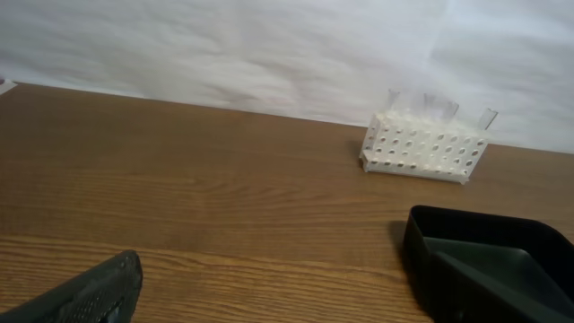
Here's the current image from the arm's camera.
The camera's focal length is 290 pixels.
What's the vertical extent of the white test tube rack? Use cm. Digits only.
9.0
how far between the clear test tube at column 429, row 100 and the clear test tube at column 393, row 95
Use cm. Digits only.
8.3
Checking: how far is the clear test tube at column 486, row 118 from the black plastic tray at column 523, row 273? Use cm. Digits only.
39.1
